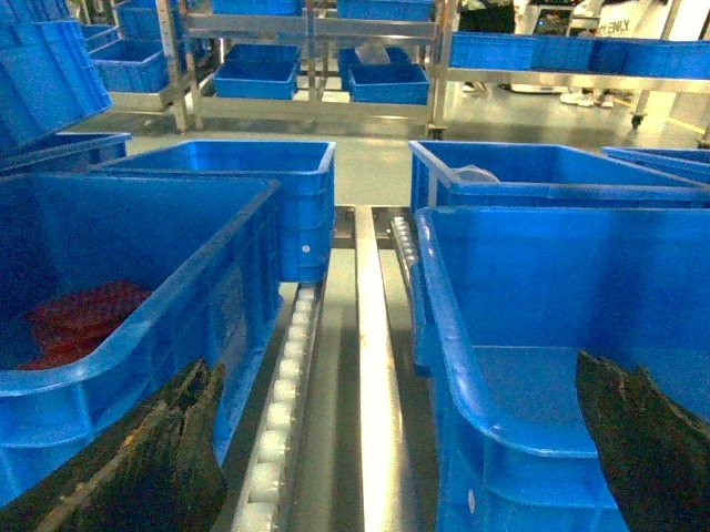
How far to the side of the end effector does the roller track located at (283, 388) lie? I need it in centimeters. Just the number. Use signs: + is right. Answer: -8.8
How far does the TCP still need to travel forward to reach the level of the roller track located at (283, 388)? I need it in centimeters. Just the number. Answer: 24.8
